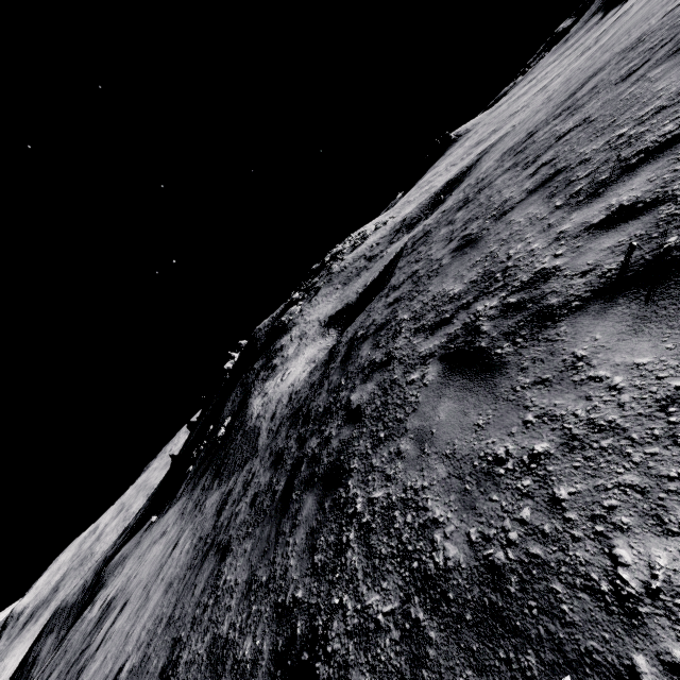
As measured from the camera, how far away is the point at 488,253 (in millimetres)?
5496

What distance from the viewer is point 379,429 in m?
4.32

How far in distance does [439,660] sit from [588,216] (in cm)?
419

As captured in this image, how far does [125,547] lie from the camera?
3647 centimetres

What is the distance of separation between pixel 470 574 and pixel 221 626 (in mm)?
4449

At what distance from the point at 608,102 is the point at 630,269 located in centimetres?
552

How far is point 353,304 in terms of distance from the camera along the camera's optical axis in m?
22.4

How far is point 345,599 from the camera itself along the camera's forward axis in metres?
2.78

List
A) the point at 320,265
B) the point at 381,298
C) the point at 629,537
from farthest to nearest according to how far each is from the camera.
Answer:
the point at 320,265 → the point at 381,298 → the point at 629,537

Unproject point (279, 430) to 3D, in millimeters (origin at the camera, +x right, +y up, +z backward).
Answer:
(-1933, -2924, -10945)

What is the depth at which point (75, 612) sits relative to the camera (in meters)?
50.0

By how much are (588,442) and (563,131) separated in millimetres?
7811

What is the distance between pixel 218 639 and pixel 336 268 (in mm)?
34492

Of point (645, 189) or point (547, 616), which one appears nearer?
point (547, 616)

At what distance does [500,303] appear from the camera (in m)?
3.91

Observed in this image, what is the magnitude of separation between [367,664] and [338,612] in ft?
2.02

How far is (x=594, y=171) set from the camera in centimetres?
438

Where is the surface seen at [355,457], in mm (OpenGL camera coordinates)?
(201, -1534, -4441)

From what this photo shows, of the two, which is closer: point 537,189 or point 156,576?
point 537,189

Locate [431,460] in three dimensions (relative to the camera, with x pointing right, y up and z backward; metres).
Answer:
(0.80, -1.05, -2.97)

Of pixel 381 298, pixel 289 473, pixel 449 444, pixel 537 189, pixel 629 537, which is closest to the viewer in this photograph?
pixel 629 537

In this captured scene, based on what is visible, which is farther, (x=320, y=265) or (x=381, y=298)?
(x=320, y=265)

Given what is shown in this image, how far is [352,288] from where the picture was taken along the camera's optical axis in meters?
26.2
